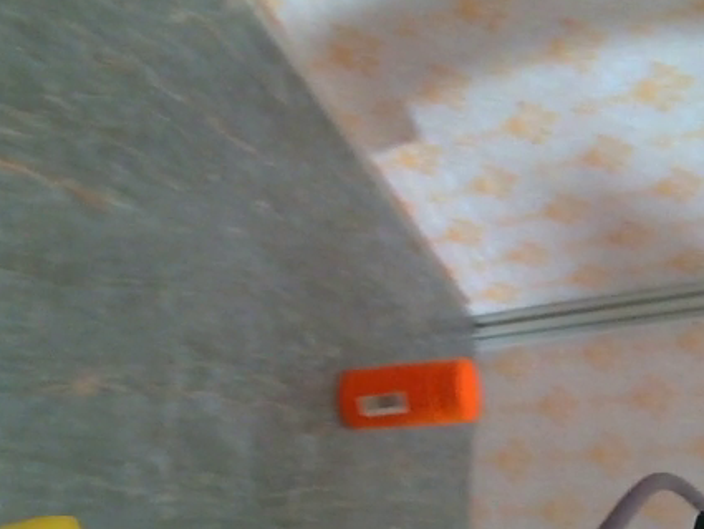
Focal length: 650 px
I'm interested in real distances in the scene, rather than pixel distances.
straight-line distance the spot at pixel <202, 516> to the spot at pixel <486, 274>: 58 centimetres
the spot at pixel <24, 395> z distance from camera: 30 centimetres
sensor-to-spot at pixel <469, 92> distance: 64 centimetres
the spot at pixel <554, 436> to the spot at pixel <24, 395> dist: 69 centimetres
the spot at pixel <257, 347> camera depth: 46 centimetres
